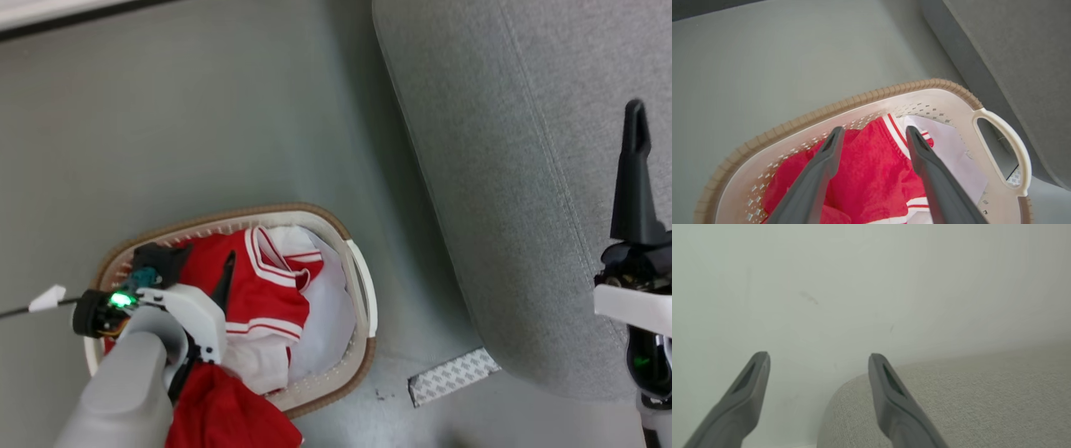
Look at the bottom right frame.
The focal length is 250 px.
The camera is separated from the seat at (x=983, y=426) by 27 cm.
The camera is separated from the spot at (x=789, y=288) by 44 cm.
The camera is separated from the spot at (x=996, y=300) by 58 cm.
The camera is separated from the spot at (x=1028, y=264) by 56 cm.
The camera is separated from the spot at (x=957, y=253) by 51 cm.
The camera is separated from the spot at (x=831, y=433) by 34 cm.
